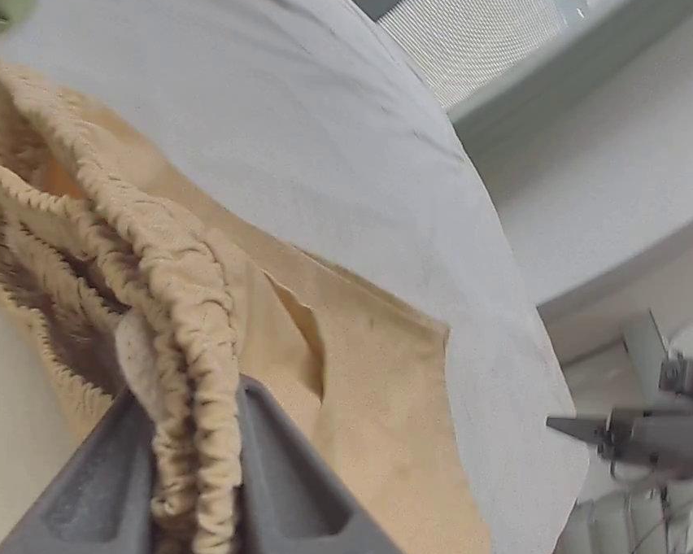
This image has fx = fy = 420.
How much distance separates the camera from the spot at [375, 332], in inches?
about 14.9 inches
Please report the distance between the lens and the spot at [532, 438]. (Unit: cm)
about 69.6 centimeters
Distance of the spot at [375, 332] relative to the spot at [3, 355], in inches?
about 11.4 inches
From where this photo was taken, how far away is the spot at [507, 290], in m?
about 0.937 meters
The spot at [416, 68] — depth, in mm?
about 1471 millimeters
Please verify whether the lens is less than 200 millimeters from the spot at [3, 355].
yep
